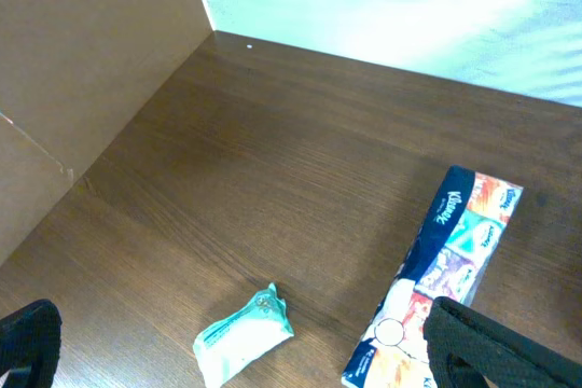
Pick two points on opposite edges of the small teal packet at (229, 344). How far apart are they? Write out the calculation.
True size: about 11.1 cm
Endpoints: (199, 366), (285, 307)
Size in pixels = sqrt((285 - 199)^2 + (366 - 307)^2) = 104 px
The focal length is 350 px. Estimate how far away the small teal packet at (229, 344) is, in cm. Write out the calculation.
Distance from the camera = focal length * true size / size in pixels = 350 * 11.1 / 104 = 37.4 cm
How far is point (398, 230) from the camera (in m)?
0.43
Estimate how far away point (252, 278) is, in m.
0.44
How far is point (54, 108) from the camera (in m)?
0.52
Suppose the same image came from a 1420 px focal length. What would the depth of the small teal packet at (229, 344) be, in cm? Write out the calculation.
Distance from the camera = focal length * true size / size in pixels = 1420 * 11.1 / 104 = 151.6 cm
